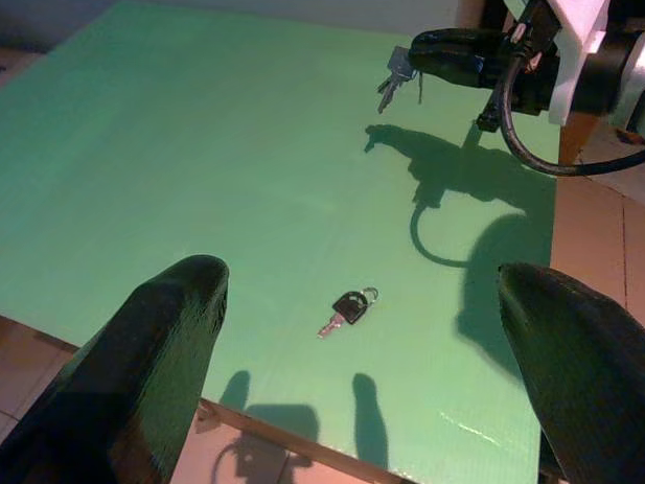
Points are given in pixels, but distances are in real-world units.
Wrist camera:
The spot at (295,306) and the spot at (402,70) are 19.1 centimeters apart.
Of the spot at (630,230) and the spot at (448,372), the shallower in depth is the spot at (448,372).
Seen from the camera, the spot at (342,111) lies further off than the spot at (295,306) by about 12.7 centimeters.
